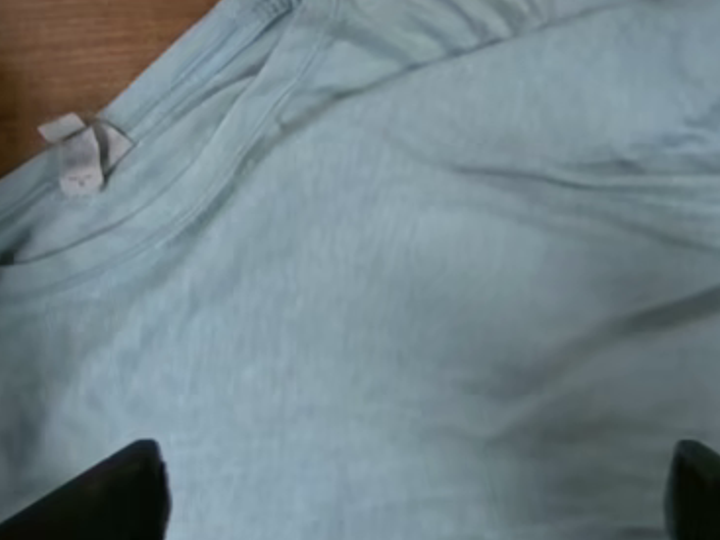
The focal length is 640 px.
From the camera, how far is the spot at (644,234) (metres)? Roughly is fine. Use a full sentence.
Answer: The z-distance from the camera to the spot at (644,234) is 0.31 metres.
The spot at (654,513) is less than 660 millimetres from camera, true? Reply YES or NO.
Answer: YES
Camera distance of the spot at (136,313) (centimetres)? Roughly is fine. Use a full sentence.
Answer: The spot at (136,313) has a depth from the camera of 27 centimetres.
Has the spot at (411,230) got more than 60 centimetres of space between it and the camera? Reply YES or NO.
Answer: NO
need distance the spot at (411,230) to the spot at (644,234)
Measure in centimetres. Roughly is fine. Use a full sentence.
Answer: The actual distance between the spot at (411,230) and the spot at (644,234) is close to 12 centimetres.
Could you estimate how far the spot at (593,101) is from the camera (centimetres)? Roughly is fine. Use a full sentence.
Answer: The depth of the spot at (593,101) is 31 centimetres.
